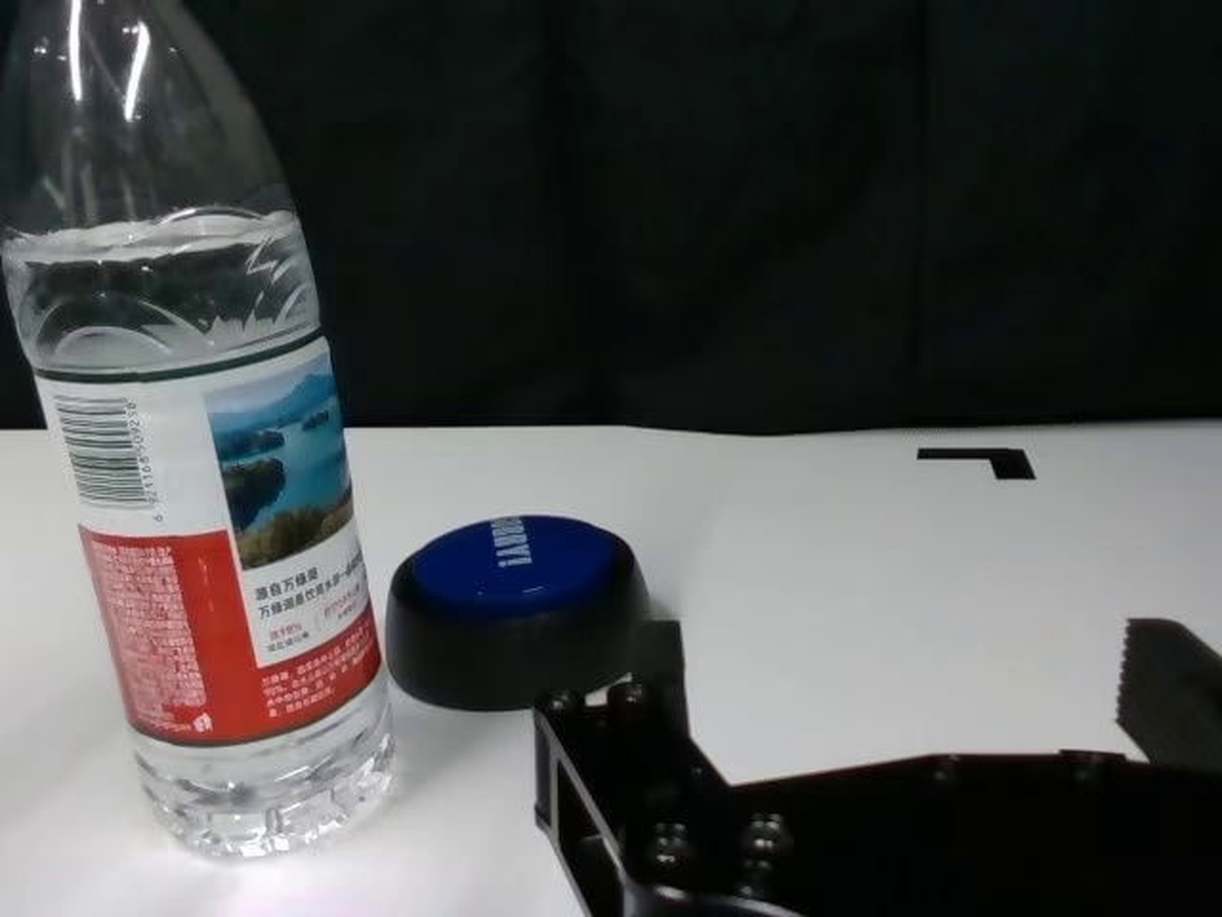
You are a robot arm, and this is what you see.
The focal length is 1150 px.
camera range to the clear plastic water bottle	23.8 centimeters
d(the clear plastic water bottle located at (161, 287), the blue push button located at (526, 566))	15.0 centimeters
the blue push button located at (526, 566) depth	35.7 centimeters
